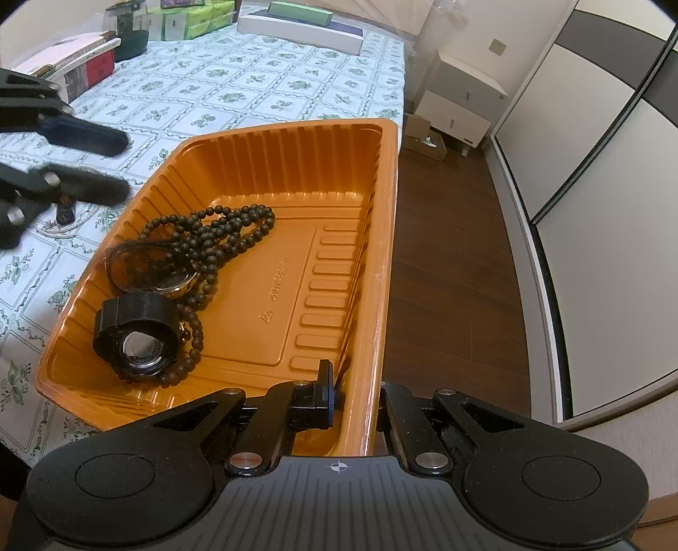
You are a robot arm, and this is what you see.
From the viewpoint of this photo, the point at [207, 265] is 22cm away.
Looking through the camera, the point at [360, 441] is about 9cm away.
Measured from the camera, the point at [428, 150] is 143cm away.
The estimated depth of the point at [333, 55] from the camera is 63cm.
